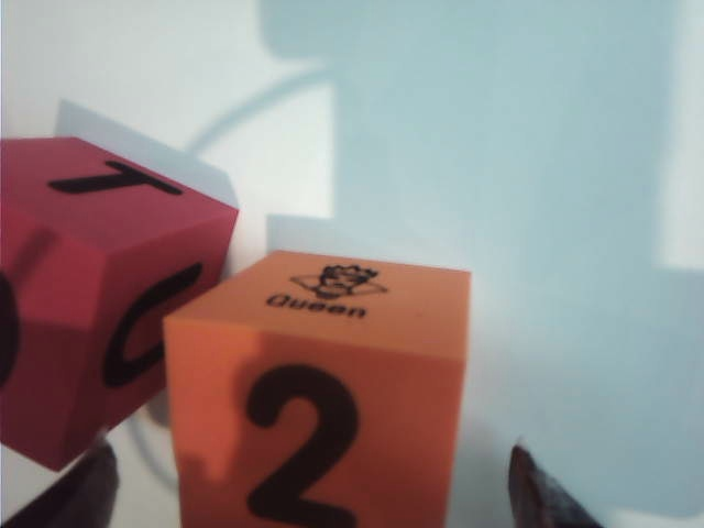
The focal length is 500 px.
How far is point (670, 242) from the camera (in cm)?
11.4
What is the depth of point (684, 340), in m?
0.119
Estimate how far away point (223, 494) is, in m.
0.095
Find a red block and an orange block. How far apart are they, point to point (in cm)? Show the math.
Red block: pixel (111, 244), depth ≈ 9.2 cm
Orange block: pixel (316, 367), depth ≈ 8.4 cm
Difference across the image ≈ 4.4 cm
Depth difference = 9.2 − 8.4 = 0.8 cm
Straight-line distance = √(difference across the image² + depth difference²) = √(4.4² + 0.8²) = 4.5 cm
